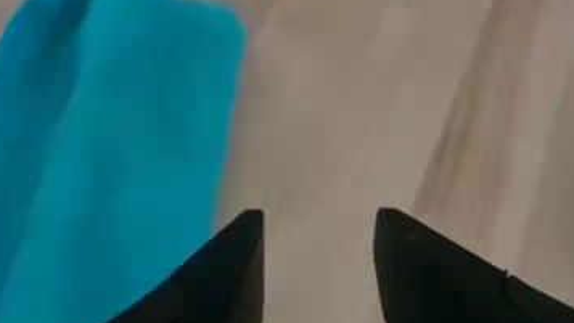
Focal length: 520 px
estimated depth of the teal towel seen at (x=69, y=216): 19.5 centimeters.
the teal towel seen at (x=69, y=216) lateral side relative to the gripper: Left.
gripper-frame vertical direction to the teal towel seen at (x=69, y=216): Down.
